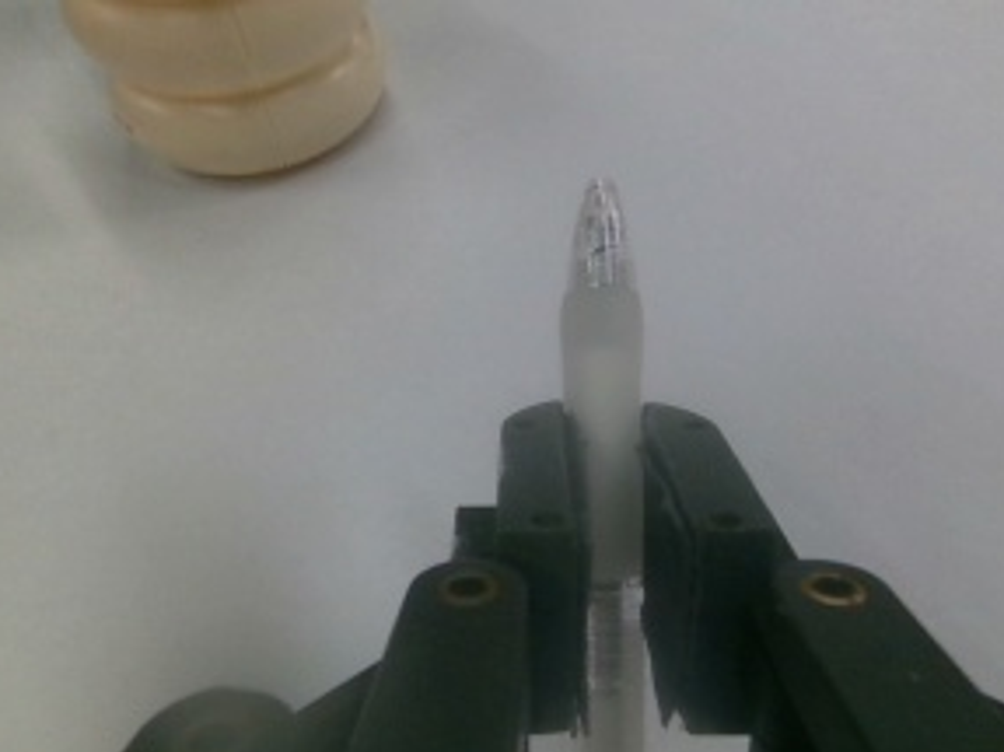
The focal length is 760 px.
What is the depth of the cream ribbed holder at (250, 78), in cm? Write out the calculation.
Actual size: about 8.9 cm
Edges: (113, 87), (379, 87)
Size in pixels = 379 - 113 = 266 px
Depth = focal length * actual size / size in pixels = 760 * 8.9 / 266 = 25.4 cm
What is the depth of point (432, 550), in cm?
19.3
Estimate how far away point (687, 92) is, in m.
0.300
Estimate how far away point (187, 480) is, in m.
0.206
